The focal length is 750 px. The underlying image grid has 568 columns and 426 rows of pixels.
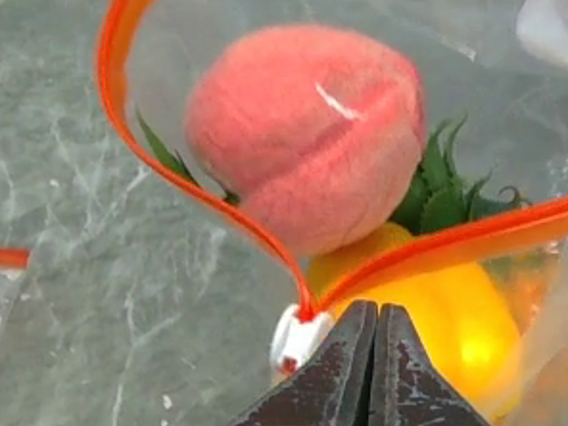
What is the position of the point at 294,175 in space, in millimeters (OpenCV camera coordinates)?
(4, -11, 219)

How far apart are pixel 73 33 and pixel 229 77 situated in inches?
11.93

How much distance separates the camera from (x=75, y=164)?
17.53 inches

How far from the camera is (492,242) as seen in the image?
17.0cm

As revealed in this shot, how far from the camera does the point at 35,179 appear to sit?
0.436 m

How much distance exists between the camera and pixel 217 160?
0.226m

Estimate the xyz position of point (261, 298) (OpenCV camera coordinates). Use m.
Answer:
(-0.011, 0.047, 0.419)

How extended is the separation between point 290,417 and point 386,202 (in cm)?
13.6

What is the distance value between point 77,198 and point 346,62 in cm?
24.9

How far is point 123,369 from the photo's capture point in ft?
1.269

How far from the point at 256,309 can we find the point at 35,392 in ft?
0.373

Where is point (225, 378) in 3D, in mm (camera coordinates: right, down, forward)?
(-29, 85, 392)

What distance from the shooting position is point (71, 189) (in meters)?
0.436

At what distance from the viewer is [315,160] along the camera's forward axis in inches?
8.61

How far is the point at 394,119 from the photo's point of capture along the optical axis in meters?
0.219

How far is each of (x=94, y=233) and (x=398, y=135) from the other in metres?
0.250

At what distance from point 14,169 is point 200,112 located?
0.790ft

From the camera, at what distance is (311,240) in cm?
22.2
